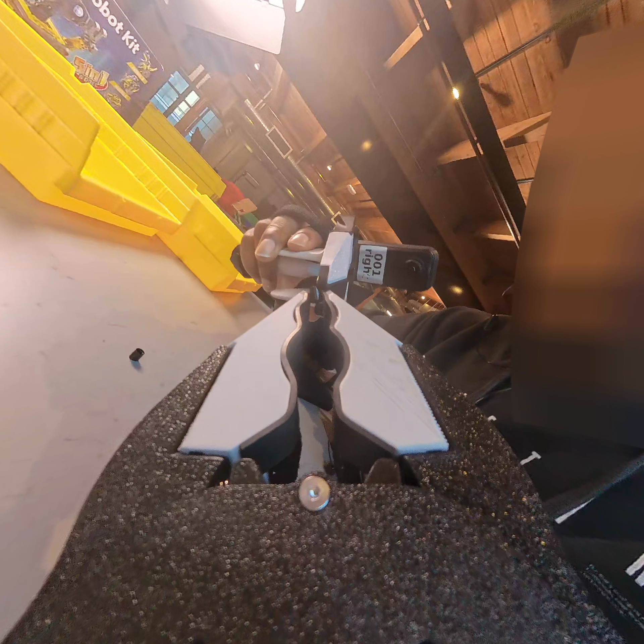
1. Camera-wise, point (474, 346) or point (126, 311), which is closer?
Point (126, 311) is in front.
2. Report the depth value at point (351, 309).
Approximately 11.8 centimetres.
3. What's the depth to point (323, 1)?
Its depth is about 283.9 centimetres.
